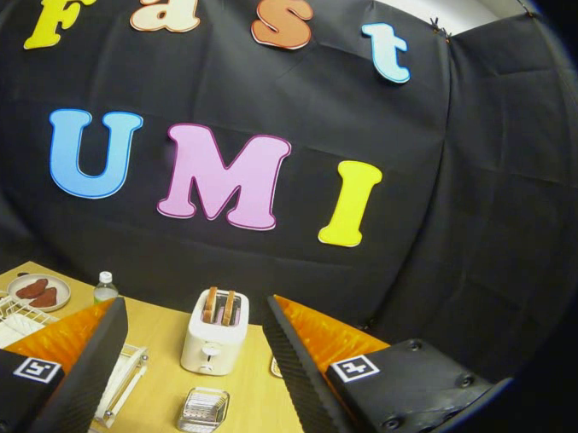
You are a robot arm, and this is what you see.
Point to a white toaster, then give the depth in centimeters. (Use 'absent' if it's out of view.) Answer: [214, 334], 49.2 centimetres
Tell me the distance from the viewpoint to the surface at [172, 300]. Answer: 81.4 centimetres
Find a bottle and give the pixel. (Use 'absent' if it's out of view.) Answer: [106, 286]
